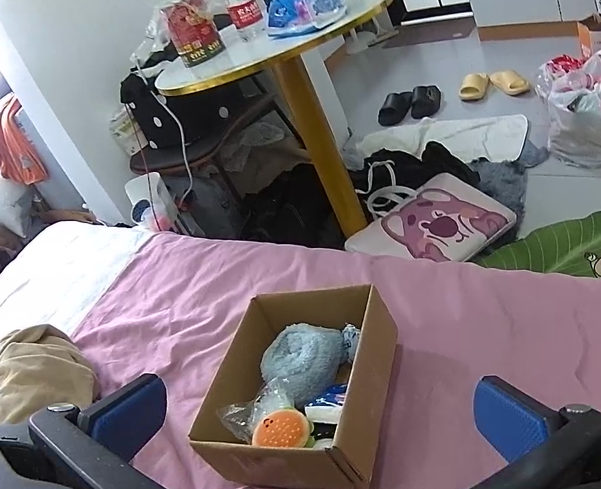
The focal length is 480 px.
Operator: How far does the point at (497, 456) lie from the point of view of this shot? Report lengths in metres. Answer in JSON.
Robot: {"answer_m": 0.354}
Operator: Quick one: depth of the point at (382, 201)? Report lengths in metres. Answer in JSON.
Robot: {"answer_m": 1.329}
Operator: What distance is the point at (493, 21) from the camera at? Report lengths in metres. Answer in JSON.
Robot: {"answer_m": 2.073}
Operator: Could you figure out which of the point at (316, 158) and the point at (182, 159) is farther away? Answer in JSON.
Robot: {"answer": "point at (182, 159)"}
